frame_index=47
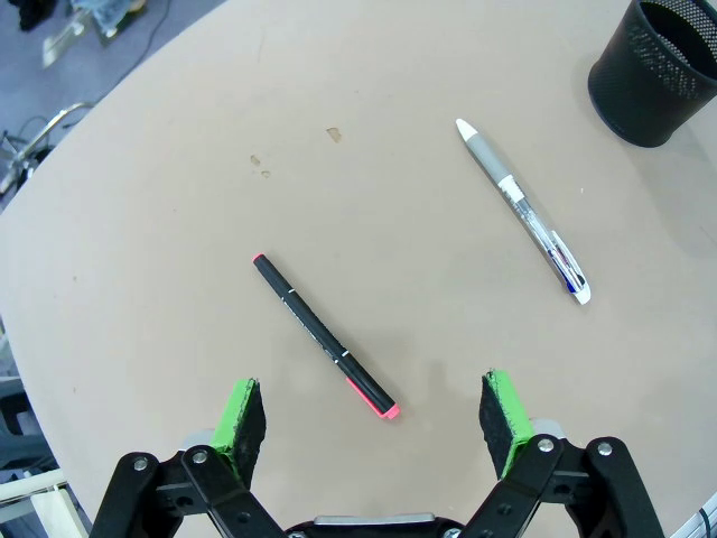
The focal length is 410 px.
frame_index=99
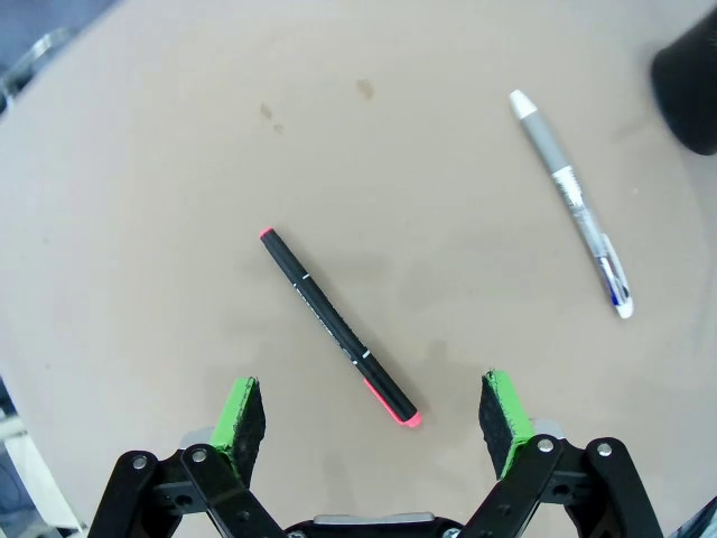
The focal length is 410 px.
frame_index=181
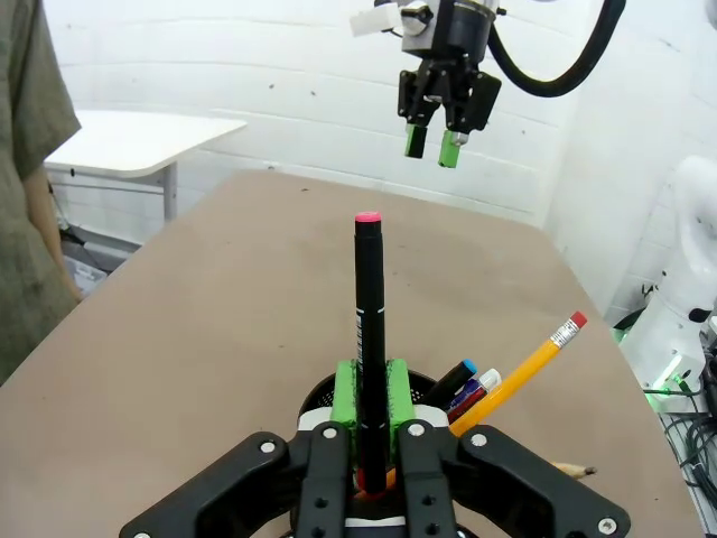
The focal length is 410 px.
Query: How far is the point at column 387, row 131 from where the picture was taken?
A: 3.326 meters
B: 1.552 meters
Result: B
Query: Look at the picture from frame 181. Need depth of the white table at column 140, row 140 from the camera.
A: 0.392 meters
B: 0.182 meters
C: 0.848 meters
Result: C
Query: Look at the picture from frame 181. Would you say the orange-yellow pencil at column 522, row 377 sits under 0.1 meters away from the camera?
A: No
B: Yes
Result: A
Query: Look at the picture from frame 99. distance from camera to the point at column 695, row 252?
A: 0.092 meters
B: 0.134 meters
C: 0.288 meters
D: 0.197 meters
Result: D
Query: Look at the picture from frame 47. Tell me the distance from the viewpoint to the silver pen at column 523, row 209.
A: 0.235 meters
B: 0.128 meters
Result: A
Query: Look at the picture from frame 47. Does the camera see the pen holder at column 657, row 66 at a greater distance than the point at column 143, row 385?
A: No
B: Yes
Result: A
